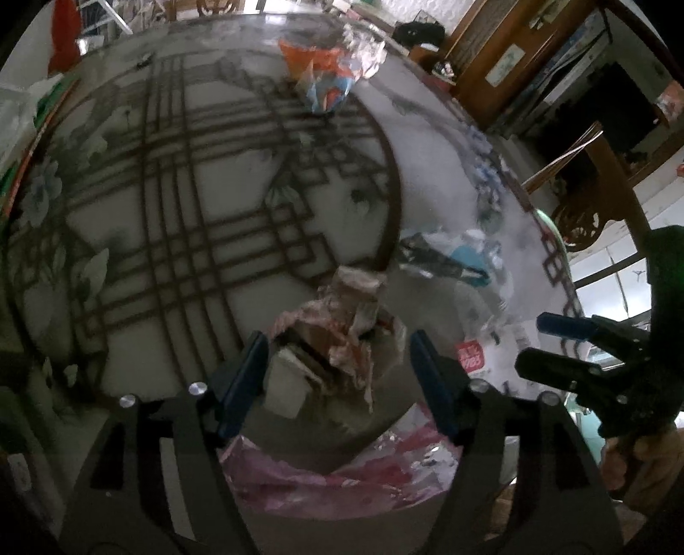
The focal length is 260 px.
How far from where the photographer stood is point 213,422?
0.201 ft

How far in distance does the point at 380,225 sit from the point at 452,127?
246 mm

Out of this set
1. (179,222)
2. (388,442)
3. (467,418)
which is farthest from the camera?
(179,222)

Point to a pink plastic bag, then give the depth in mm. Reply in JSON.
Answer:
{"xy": [342, 482], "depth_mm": 93}

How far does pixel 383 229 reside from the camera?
20.7cm

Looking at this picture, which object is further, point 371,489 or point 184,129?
point 184,129

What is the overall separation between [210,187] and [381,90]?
0.900 ft

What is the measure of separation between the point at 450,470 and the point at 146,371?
7.93 inches

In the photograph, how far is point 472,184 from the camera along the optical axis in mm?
277

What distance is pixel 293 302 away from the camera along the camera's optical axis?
0.16m

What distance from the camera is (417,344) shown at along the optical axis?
4.05 inches

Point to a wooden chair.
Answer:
(599, 192)

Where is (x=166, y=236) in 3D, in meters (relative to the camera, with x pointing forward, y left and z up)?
(0.151, 0.119, 0.022)

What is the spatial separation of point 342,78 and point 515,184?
0.979 ft

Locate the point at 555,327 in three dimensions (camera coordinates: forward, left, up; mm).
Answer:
(163, -184, -51)

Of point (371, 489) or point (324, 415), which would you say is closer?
point (371, 489)

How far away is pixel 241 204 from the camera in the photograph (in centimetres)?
17.7

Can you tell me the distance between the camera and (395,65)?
364 millimetres

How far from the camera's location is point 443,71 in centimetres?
170.1
